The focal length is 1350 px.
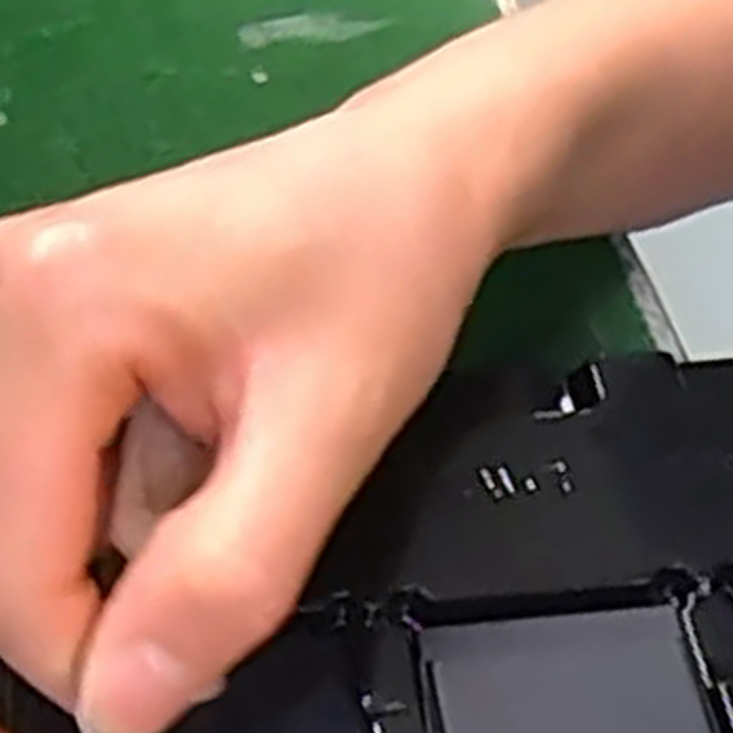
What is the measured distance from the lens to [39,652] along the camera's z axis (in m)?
0.190

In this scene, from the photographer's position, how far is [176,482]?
221 millimetres

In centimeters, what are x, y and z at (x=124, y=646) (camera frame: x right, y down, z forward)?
(-3.3, 3.8, 18.7)

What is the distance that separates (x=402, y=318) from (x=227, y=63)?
0.537 feet

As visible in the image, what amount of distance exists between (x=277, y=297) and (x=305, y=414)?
0.058ft

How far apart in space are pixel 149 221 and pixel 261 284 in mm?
19

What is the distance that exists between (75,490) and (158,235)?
0.128ft

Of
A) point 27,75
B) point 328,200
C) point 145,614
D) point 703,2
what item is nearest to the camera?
point 145,614

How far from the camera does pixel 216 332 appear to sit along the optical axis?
0.197 m

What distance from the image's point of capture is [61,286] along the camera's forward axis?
0.187 metres

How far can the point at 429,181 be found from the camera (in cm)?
22.6

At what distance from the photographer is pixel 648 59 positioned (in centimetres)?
28.2

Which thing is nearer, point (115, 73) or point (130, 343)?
point (130, 343)

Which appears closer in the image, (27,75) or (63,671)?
(63,671)

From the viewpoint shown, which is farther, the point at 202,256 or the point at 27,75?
the point at 27,75

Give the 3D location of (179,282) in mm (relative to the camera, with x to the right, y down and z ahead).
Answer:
(-27, -12, 193)

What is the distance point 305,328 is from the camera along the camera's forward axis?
20.2cm

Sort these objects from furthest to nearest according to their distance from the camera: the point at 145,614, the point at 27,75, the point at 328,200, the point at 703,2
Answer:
the point at 27,75 → the point at 703,2 → the point at 328,200 → the point at 145,614

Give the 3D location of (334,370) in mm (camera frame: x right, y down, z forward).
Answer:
(-5, 0, 202)

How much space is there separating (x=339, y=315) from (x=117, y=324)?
0.035 meters

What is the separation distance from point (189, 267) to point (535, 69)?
96 mm

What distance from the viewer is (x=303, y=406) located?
7.80 inches

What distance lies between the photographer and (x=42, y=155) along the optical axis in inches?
12.89
